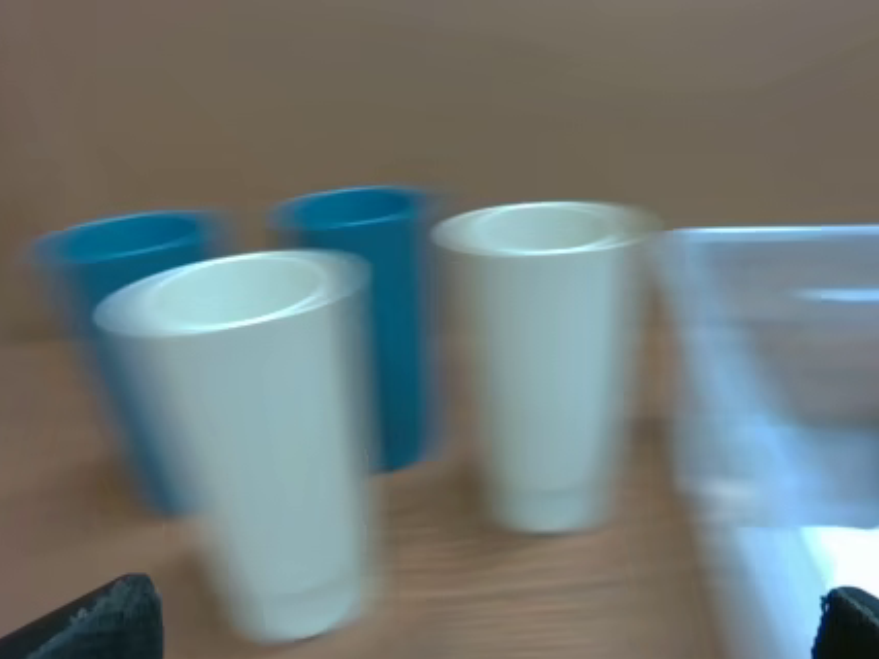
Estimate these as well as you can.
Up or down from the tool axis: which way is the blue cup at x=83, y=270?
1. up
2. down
2
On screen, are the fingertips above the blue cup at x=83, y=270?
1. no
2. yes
1
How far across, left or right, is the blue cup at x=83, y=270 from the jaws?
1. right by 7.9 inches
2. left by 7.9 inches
2
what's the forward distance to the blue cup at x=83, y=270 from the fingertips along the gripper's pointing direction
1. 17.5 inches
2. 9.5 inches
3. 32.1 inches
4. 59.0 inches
2
